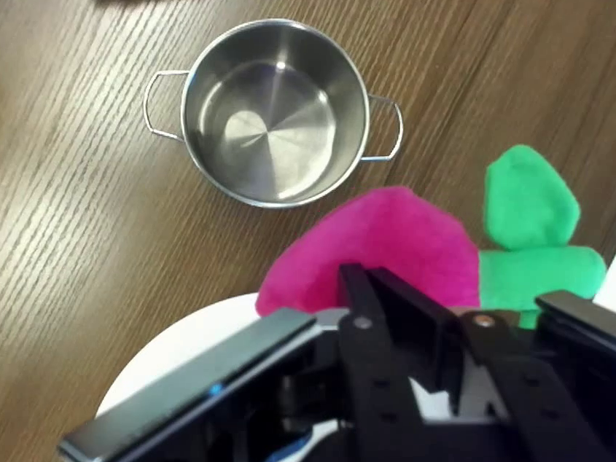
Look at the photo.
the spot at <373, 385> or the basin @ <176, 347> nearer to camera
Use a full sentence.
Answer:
Looking at the spot at <373, 385> and the basin @ <176, 347>, what sits nearer the lens is the spot at <373, 385>.
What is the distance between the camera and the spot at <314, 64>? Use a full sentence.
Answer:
Along the camera's viewing axis, the spot at <314, 64> is 29.9 cm out.
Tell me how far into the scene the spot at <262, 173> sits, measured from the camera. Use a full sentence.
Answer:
The distance between the camera and the spot at <262, 173> comes out to 32.3 cm.
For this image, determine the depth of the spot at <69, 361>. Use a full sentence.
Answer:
The spot at <69, 361> lies at roughly 32.3 cm from the camera.
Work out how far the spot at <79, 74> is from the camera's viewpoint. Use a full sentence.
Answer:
Relative to the camera, the spot at <79, 74> sits at a depth of 31.6 cm.
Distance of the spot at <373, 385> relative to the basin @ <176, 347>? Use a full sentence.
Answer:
The estimated distance from the spot at <373, 385> to the basin @ <176, 347> is 20.7 cm.
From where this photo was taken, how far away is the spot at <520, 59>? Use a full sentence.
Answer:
The spot at <520, 59> appears at a camera distance of 34.8 cm.
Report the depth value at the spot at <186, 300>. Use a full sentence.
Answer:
The distance between the camera and the spot at <186, 300> comes out to 33.0 cm.
